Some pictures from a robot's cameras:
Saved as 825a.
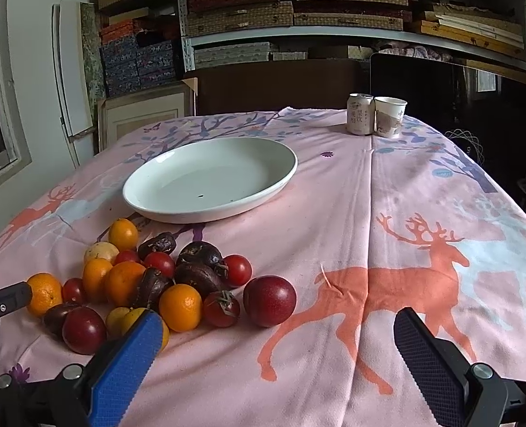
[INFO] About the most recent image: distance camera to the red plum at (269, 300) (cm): 19
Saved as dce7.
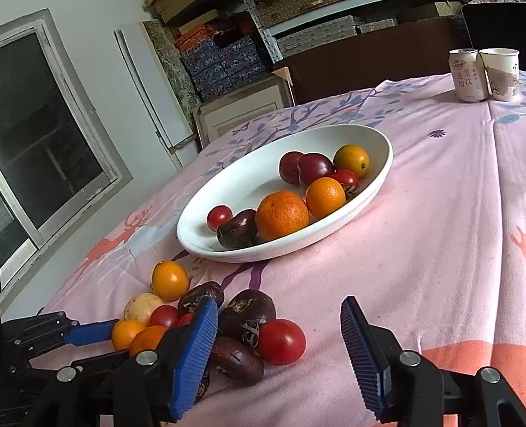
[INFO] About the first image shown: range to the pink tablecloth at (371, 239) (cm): 29
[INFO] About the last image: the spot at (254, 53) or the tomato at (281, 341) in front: tomato at (281, 341)
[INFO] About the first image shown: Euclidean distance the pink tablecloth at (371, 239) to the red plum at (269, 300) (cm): 15
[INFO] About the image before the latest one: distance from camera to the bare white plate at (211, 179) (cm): 44
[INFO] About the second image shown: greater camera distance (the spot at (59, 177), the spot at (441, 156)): spot at (59, 177)
